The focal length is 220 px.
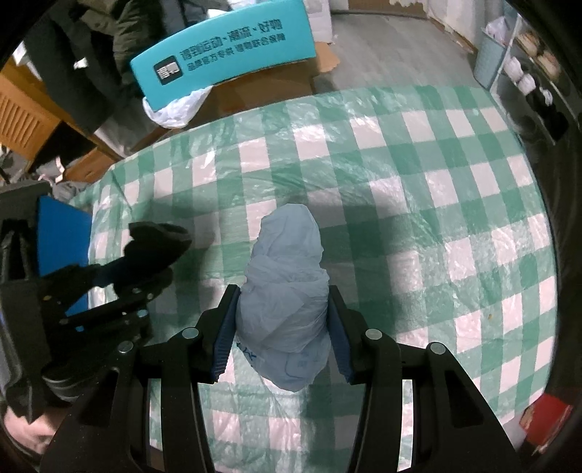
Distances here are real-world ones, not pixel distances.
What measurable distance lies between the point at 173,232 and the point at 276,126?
0.475ft

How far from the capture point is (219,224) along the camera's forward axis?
8.59 inches

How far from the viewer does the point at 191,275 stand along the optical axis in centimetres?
21.3

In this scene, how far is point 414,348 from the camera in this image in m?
0.069

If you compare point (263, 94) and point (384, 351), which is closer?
point (384, 351)

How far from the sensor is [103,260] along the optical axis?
0.227 m

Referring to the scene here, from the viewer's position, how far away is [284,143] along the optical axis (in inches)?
8.38

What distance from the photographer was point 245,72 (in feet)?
1.096

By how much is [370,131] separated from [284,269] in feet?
0.578

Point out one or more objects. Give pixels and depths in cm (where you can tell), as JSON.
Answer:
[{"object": "pale blue bundled plastic bag", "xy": [287, 287], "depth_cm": 9.7}, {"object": "red box", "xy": [546, 422]}]

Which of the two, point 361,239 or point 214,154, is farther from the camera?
point 214,154

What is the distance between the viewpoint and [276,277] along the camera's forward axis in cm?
9.9

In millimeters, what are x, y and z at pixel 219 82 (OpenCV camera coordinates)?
(-118, -292, 345)

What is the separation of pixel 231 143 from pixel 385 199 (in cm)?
16.6

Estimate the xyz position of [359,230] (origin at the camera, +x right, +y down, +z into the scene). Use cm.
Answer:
(6.8, -0.5, 18.8)

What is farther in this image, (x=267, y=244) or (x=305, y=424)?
(x=305, y=424)

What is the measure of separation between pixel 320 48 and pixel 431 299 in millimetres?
593

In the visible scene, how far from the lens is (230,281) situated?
204 millimetres
